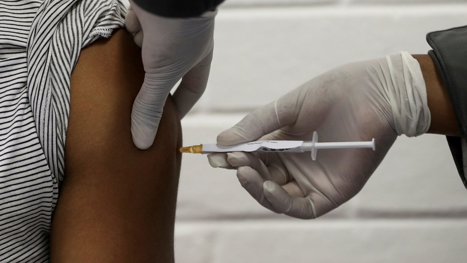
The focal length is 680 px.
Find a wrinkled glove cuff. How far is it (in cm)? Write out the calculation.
Location: (408, 95)
Opposite edges: (400, 52), (415, 135)
Size in the image = sqrt((415 - 400)^2 + (135 - 52)^2) = 84 px
Physical size ≈ 5.9 cm
Distance from the camera = focal length * physical size / size in the image = 680 * 5.9 / 84 = 47.8 cm
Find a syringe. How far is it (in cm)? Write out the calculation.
Location: (279, 146)
Opposite edges: (180, 149), (373, 144)
Size in the image = sqrt((373 - 180)^2 + (149 - 144)^2) = 193 px
Physical size ≈ 12.7 cm
Distance from the camera = focal length * physical size / size in the image = 680 * 12.7 / 193 = 44.7 cm
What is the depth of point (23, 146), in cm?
38.9
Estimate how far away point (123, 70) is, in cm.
43.1
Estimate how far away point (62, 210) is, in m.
0.409
